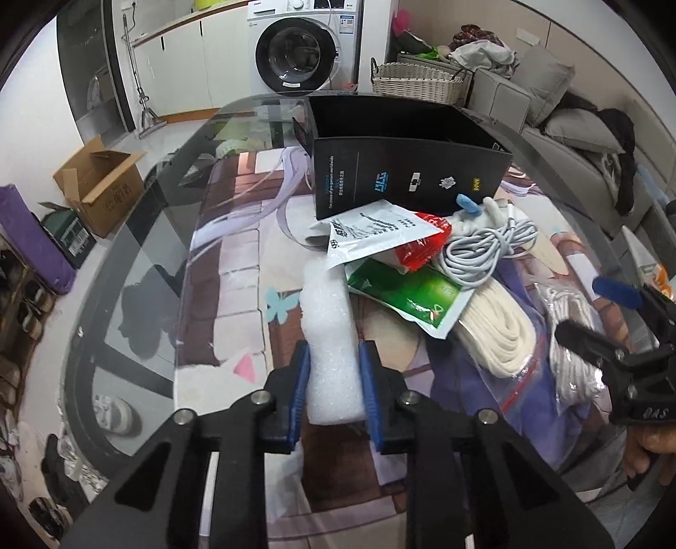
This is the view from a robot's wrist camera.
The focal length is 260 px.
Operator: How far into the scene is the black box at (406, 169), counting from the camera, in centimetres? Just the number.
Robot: 17.9
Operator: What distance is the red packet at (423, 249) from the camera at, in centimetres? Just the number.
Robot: 14.4
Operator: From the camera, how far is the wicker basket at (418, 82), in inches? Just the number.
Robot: 31.6
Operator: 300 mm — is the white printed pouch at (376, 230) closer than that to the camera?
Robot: yes
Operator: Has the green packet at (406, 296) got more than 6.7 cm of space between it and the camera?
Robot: yes
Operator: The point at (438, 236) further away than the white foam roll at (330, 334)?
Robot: yes
